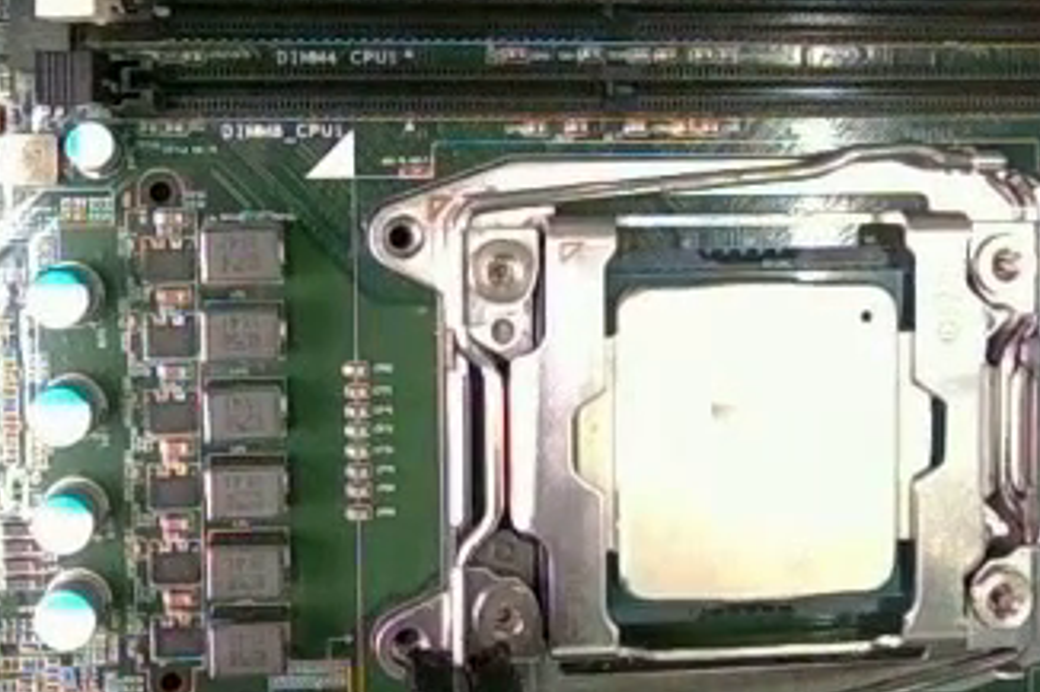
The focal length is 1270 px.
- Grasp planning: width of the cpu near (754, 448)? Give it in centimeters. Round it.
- About 4 cm across.
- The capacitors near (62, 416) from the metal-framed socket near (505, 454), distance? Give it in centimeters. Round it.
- Best guess: 6 cm.
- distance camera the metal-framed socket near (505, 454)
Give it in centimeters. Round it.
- 17 cm or so.
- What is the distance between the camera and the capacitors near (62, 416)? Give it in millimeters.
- Looks like 163 mm.
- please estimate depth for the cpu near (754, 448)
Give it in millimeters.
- Around 170 mm.
